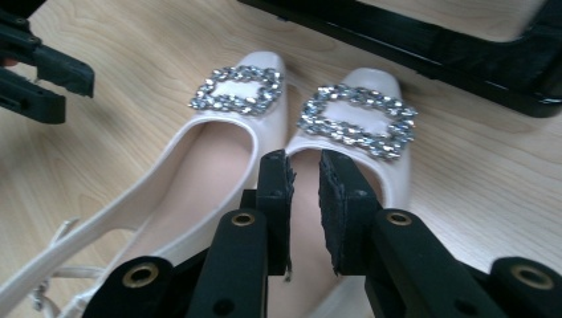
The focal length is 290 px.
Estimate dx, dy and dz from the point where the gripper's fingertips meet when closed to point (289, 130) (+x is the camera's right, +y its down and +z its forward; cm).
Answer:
(-0.2, -2.6, 9.2)

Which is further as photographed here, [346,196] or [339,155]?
[339,155]

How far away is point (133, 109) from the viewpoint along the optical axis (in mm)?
264

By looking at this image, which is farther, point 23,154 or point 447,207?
point 23,154

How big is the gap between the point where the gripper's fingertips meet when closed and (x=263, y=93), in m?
0.074

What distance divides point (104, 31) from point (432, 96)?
35.1cm

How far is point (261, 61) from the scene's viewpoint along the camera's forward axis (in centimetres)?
18.7

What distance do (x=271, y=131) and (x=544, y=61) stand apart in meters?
0.155

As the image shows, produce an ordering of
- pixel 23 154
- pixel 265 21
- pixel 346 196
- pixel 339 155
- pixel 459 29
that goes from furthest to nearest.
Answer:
pixel 23 154 > pixel 265 21 > pixel 459 29 > pixel 339 155 > pixel 346 196

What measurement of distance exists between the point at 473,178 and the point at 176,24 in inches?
11.42

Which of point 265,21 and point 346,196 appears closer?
point 346,196

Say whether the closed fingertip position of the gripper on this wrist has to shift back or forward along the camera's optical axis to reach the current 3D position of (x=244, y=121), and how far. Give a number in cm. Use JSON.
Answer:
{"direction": "forward", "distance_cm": 5.0}

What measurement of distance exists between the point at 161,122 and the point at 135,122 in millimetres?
28

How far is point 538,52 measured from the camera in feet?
0.526

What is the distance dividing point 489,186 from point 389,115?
68 millimetres

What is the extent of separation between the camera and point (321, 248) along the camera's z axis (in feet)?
0.552

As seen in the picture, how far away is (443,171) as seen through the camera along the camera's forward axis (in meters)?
0.164

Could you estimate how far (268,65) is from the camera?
7.22 inches

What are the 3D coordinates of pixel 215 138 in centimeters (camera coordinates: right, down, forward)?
(-4.8, -1.5, 21.4)

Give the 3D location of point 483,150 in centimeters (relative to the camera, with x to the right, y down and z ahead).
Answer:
(11.5, -0.5, 16.2)

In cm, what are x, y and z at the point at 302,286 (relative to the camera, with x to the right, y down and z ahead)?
(1.3, 7.3, 16.4)

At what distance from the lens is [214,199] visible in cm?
20.0

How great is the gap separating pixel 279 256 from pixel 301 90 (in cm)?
15.7

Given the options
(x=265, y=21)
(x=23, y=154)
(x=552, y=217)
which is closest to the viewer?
(x=552, y=217)

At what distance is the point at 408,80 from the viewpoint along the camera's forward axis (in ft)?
0.628

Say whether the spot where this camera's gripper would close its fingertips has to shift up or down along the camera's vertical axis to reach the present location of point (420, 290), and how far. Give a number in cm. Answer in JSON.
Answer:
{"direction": "down", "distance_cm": 1.7}

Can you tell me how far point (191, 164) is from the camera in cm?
21.1
